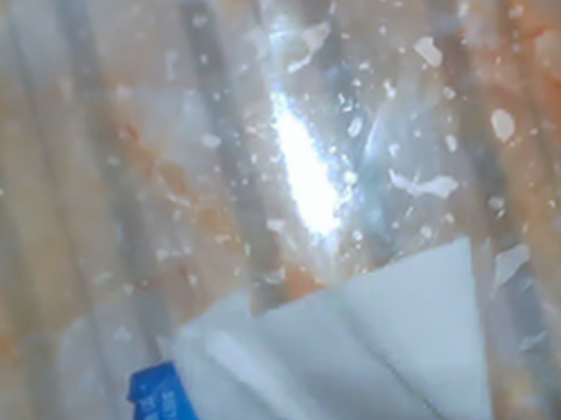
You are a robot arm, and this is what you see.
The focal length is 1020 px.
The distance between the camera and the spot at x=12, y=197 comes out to 38.8 cm.
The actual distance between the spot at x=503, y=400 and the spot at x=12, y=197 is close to 19.9 cm.
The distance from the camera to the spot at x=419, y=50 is 38.8 cm.
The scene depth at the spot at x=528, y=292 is 37.9 cm.
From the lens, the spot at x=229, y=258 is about 38.4 cm away.
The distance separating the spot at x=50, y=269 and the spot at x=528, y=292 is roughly 17.9 cm.
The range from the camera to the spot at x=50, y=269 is 38.6 cm.
